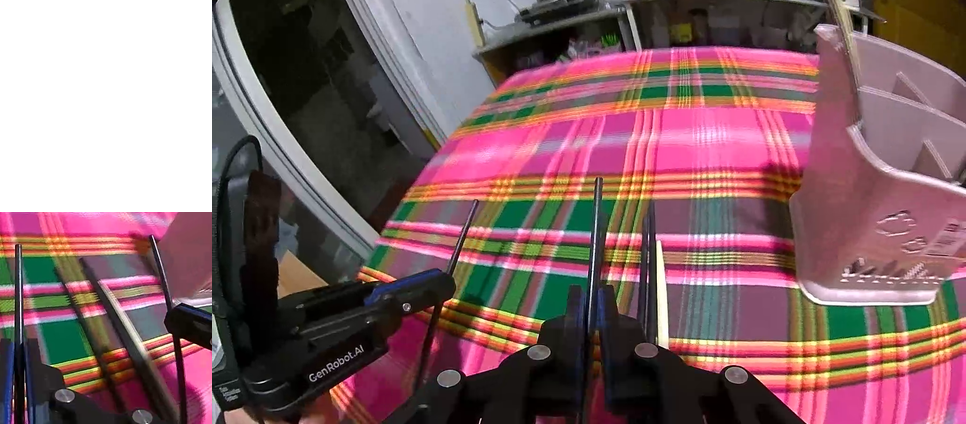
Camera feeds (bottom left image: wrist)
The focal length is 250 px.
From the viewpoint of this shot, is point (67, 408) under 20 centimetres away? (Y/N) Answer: Y
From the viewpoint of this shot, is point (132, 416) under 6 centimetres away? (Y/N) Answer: N
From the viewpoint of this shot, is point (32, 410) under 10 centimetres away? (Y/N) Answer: Y
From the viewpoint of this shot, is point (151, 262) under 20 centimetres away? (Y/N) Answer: N
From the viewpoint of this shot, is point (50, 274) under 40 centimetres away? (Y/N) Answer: Y
